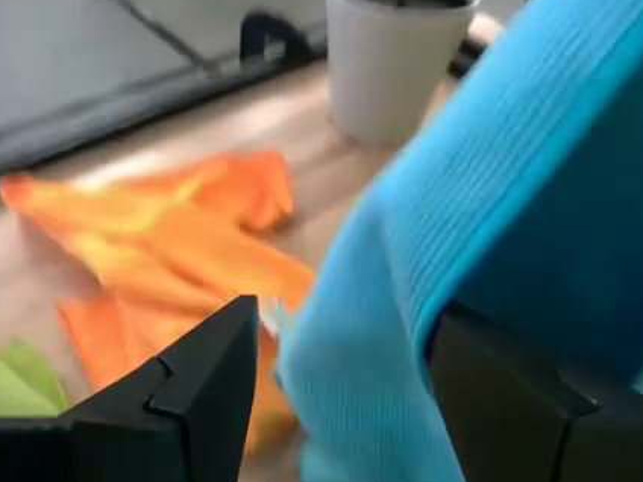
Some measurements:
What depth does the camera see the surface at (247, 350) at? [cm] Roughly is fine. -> 9 centimetres
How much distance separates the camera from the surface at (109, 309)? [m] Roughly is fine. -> 0.33 metres
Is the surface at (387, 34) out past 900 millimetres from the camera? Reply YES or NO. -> NO
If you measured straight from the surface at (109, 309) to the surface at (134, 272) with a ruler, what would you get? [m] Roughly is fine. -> 0.04 metres
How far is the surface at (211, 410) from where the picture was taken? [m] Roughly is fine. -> 0.07 metres
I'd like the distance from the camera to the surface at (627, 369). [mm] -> 119 millimetres
